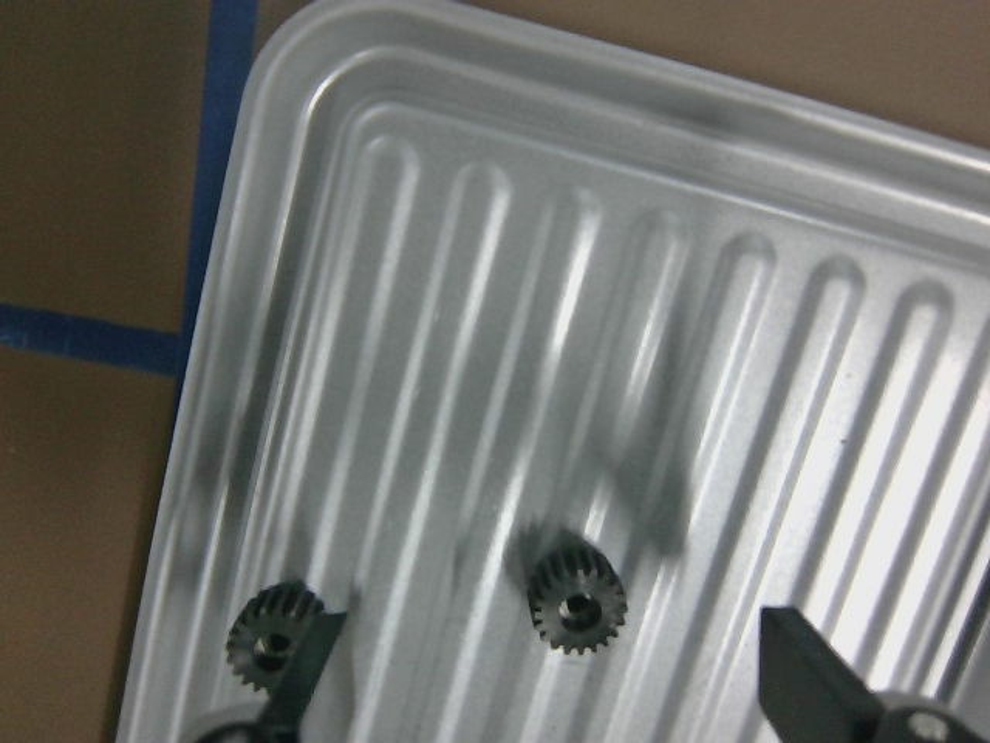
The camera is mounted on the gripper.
Question: Relative to the photo, should the small black toothed bearing gear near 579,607 be pushed down or up so it arrives at the ribbed metal tray near 545,282? Return JSON.
Answer: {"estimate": "up"}

Question: The small black toothed bearing gear narrower than 2 inches? Return JSON.
Answer: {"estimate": true}

